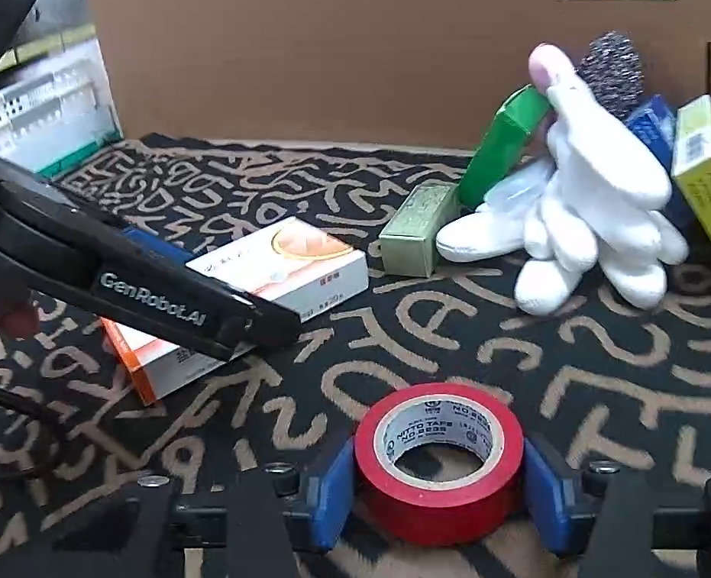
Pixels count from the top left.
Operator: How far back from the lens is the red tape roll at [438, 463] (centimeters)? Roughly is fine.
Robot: 16 cm.
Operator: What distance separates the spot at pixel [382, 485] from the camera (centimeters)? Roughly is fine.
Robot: 12 cm.
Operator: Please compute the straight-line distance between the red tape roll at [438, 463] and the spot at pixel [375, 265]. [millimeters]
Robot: 142 mm.
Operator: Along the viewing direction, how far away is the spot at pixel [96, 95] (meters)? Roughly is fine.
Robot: 0.71 m.
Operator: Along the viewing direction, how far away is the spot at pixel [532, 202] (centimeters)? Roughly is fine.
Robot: 25 cm.
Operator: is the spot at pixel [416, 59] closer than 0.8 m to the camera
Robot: Yes.
